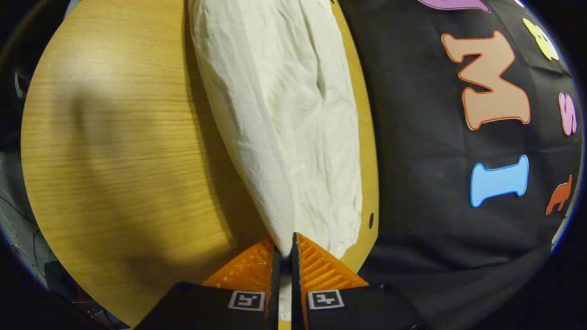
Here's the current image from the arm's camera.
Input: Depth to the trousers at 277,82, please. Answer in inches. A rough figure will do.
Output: 7 inches.
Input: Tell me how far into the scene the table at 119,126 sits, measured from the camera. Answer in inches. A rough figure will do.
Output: It's 3 inches away.
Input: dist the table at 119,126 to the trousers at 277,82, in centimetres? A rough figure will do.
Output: Estimated: 15 centimetres.
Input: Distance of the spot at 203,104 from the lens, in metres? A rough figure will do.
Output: Around 0.11 metres.
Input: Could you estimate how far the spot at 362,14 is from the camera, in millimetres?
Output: About 568 millimetres from the camera.
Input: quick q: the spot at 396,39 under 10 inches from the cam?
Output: No.
